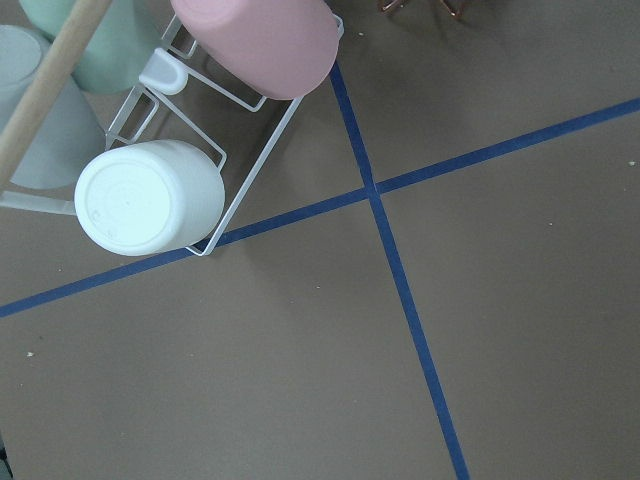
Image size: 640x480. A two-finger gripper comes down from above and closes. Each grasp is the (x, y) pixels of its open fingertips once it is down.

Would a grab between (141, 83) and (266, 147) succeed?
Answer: No

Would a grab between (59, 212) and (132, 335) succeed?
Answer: No

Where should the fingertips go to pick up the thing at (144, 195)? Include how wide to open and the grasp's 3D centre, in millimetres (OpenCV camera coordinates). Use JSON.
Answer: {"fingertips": [[145, 273], [165, 128]], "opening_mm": 86, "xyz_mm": [-97, -24, 272]}

